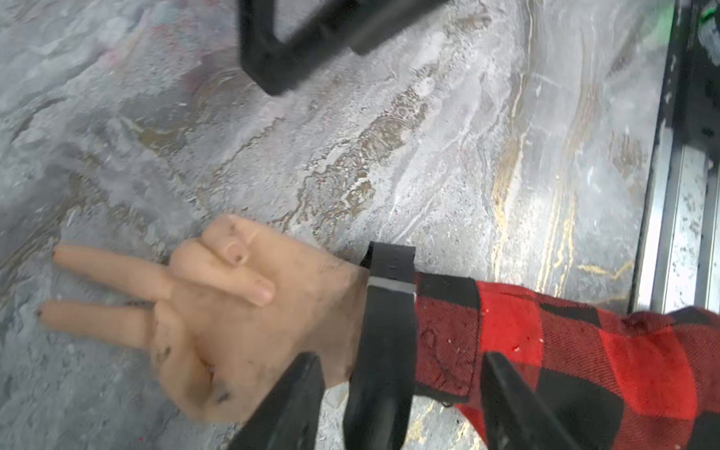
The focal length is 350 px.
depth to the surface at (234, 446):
7.5 cm
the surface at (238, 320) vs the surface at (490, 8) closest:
The surface at (238, 320)
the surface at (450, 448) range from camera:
21.8 cm
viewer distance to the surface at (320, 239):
23.4 cm
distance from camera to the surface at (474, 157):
23.7 cm
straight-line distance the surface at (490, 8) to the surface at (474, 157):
11.8 cm
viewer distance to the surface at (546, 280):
22.7 cm
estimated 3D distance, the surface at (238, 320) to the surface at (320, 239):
6.9 cm
